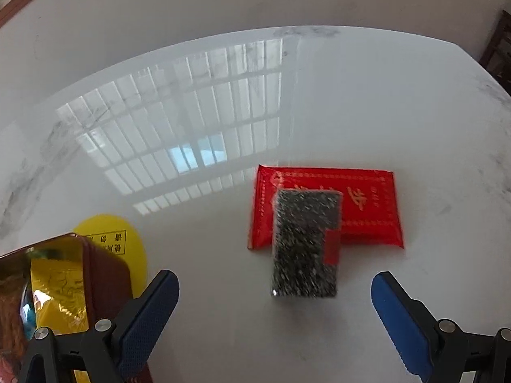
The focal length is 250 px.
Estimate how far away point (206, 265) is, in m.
0.15
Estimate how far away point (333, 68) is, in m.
0.26
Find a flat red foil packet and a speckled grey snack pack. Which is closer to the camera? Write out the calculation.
Flat red foil packet: pixel (357, 207), depth ≈ 15.9 cm
Speckled grey snack pack: pixel (304, 243), depth ≈ 12.5 cm
Comparison: 12.5 < 15.9
Closer to the camera: speckled grey snack pack
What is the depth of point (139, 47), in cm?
67.5
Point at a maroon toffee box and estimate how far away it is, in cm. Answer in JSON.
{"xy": [111, 284], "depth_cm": 11.8}
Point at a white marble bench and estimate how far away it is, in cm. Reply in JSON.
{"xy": [454, 179], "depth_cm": 19.2}
